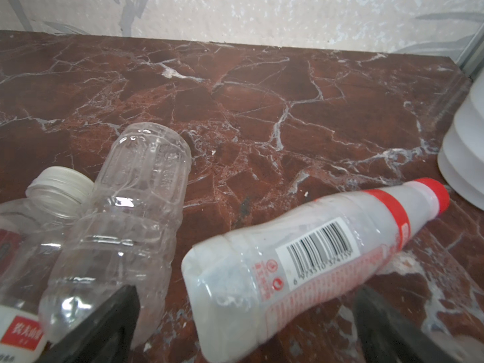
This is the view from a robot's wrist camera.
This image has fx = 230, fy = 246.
Prompt: How far across, left or right, is the white bottle at (260, 272) from the jaws?
Response: 0.008 meters right

Prompt: Quick check: fingertips to the white bottle at (260, 272), along the approach axis, how far?
Response: about 0.015 meters

